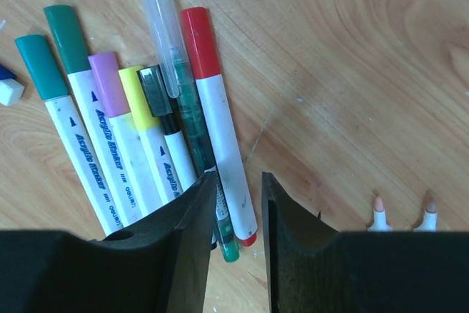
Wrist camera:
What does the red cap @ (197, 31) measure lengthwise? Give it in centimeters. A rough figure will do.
3 centimeters.
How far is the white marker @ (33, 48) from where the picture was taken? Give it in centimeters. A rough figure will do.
14 centimeters.
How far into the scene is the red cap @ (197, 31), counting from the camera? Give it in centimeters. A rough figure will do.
14 centimeters.
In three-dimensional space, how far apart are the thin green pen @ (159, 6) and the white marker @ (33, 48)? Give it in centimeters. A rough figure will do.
7 centimeters.
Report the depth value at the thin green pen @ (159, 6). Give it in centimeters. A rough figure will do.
13 centimeters.
